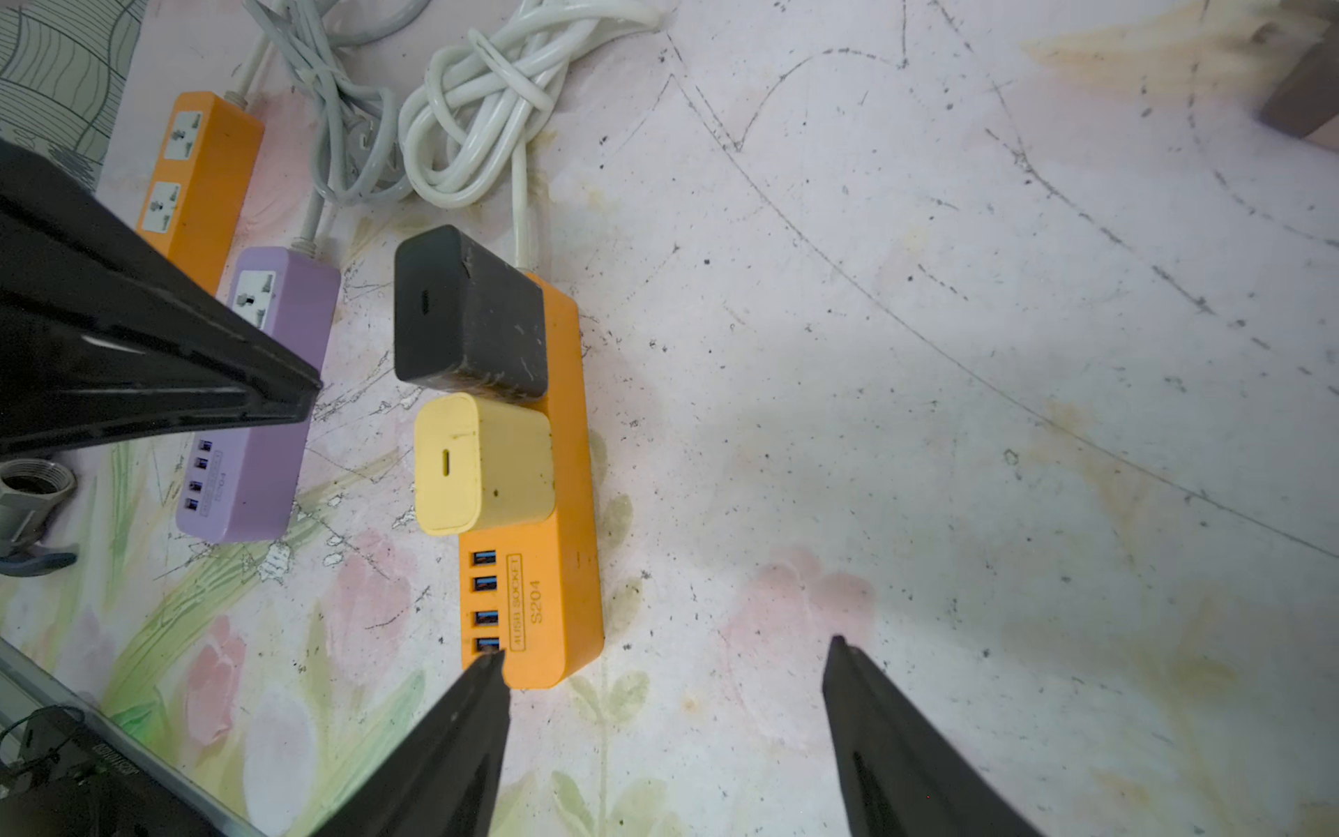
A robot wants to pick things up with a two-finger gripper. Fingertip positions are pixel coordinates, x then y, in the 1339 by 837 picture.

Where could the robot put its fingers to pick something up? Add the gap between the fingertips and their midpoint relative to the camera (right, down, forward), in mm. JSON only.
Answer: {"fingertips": [[437, 548], [599, 497]], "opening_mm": 74, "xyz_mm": [-56, 40, 176]}

